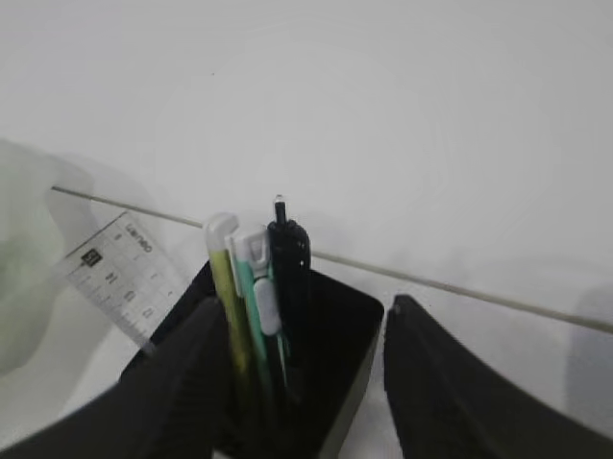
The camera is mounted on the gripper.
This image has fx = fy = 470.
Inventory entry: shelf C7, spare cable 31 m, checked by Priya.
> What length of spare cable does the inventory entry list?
31 m
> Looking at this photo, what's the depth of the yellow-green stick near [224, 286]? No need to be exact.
19 centimetres
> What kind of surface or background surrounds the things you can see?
The surroundings are plain and pale, whitish grey, with a thin darker line running across.
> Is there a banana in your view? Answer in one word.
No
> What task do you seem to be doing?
Handling stationery in a holder
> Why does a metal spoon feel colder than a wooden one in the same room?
Metal conducts heat away from your hand faster than wood does.
